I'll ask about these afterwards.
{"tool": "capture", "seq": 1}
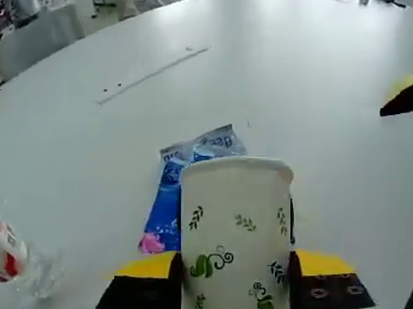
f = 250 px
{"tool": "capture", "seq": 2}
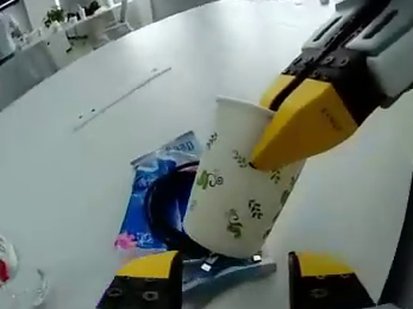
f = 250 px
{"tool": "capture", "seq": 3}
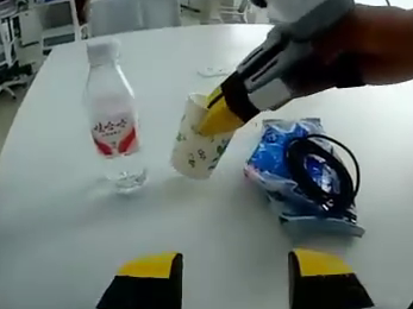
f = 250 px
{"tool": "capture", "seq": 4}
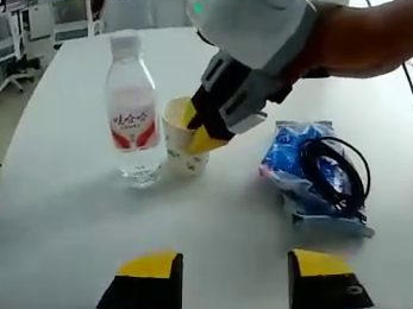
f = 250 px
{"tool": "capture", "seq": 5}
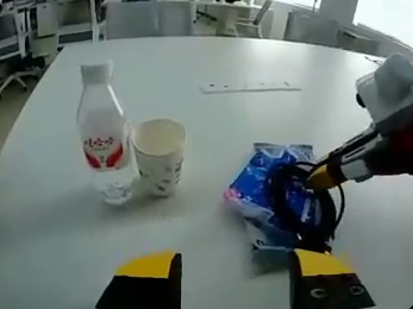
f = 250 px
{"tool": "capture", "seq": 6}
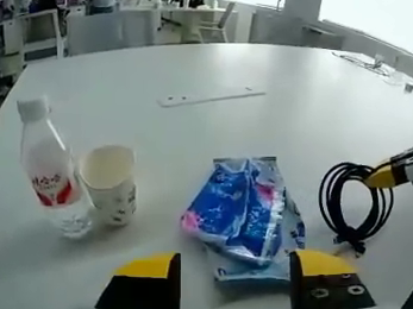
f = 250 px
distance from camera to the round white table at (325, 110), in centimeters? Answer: Around 62.6 cm.
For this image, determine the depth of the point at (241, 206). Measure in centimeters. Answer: The camera is 30.5 cm from the point at (241, 206).
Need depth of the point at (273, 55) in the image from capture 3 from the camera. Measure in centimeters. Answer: It's about 20.8 cm away.
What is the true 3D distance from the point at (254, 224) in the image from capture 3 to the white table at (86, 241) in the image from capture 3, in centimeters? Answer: 18.5 cm or so.
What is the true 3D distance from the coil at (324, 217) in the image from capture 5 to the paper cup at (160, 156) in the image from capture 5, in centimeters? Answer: Around 20.8 cm.
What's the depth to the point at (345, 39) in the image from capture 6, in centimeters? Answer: Maybe 230.3 cm.
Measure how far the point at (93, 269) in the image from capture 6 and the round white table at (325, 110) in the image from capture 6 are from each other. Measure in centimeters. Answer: Roughly 64.6 cm.
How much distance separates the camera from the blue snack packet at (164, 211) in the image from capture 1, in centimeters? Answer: Roughly 25.4 cm from the viewpoint.
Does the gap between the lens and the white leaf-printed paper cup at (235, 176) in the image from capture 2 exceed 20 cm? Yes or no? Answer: No.
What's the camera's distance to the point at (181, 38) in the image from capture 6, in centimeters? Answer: About 415.1 cm.
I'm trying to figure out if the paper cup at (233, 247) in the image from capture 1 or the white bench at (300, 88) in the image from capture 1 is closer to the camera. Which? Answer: The paper cup is the nearer one.
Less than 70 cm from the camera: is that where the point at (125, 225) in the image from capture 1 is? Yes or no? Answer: Yes.
